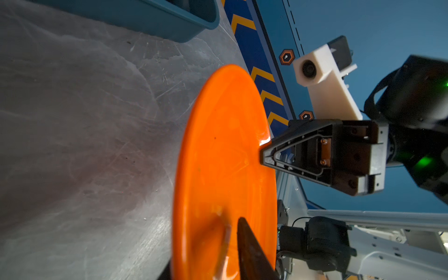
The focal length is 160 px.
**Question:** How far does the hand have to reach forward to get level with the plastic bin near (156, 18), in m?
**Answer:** 0.164 m.

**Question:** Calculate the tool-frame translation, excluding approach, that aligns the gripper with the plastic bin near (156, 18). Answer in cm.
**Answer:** 7.0 cm to the left and 12.3 cm up.

